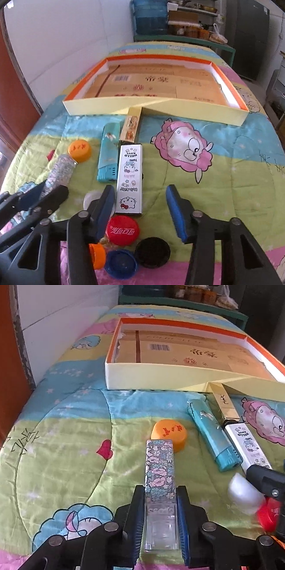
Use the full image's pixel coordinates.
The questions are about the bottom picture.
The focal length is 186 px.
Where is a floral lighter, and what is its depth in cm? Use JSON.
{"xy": [160, 477], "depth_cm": 11.7}
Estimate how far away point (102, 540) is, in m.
0.067
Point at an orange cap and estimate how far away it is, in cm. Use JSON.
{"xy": [169, 434], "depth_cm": 15.3}
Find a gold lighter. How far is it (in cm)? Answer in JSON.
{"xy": [225, 404], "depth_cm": 18.2}
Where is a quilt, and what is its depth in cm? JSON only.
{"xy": [60, 454], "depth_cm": 13.7}
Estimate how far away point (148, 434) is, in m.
0.163
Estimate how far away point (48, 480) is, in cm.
12.0
